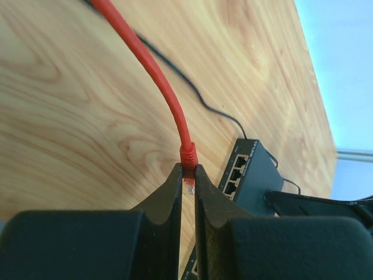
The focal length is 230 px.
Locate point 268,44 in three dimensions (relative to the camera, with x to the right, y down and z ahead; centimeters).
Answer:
(10.1, -12.5, 29.2)

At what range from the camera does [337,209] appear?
0.700 ft

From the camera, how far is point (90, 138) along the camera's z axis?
0.420 ft

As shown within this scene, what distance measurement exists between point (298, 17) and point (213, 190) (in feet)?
1.27

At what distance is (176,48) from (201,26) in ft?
0.12

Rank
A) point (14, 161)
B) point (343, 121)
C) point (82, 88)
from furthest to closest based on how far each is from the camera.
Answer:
point (343, 121) > point (82, 88) > point (14, 161)

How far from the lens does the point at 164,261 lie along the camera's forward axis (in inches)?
2.46

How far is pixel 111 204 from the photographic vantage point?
0.14 meters

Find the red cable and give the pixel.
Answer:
[157,75]

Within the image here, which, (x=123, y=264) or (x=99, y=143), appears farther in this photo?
(x=99, y=143)

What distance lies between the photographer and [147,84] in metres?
0.15

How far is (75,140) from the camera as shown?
0.12 metres

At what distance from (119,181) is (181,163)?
4.1 centimetres

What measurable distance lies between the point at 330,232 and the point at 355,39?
0.46m

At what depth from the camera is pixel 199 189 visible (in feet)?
0.34

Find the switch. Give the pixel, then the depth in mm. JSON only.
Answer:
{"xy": [252, 169], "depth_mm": 226}

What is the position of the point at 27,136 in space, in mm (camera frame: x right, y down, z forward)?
(-76, -2, 106)

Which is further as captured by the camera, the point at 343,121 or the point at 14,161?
the point at 343,121

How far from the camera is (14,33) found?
99mm
